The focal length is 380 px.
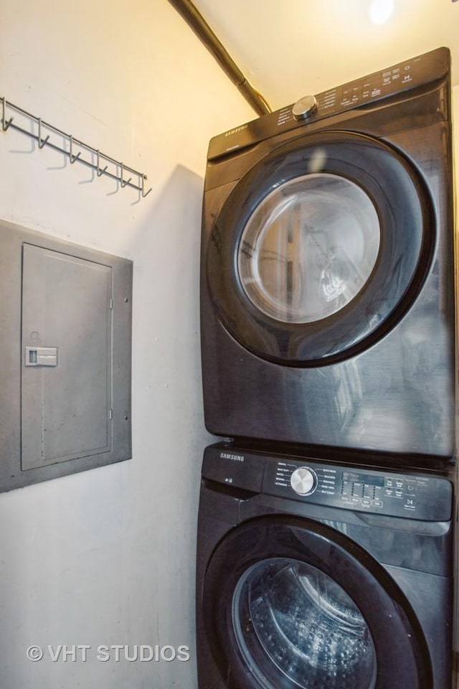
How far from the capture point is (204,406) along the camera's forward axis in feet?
3.52

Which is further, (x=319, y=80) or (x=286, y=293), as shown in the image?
(x=319, y=80)

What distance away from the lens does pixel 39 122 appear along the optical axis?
0.78 m

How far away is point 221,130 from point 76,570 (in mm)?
1474

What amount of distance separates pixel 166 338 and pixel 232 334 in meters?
0.23

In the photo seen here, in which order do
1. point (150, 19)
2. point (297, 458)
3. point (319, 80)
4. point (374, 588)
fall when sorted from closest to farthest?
1. point (374, 588)
2. point (297, 458)
3. point (150, 19)
4. point (319, 80)

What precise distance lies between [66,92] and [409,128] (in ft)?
2.53

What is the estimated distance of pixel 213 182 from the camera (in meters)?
1.12

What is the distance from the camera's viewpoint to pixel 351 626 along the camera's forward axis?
902mm

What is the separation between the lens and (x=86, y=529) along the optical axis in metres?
0.87

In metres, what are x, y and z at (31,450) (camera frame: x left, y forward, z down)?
(0.40, 0.75, 0.21)

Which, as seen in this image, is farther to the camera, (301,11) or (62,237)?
(301,11)

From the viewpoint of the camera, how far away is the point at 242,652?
0.93 m

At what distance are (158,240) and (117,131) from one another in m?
0.29

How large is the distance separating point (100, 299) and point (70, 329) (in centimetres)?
11

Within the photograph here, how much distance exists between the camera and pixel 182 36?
4.04 feet

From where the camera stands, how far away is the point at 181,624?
3.71ft

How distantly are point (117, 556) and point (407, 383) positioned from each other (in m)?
0.81

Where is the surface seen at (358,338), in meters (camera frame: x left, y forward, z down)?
(-0.28, 0.81, -0.01)

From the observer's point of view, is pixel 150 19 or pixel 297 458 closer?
pixel 297 458

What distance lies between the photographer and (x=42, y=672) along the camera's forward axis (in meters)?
0.76

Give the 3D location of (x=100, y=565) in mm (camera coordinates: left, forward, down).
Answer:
(308, 897, 527)

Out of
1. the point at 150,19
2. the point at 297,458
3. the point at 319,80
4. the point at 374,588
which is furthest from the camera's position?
the point at 319,80
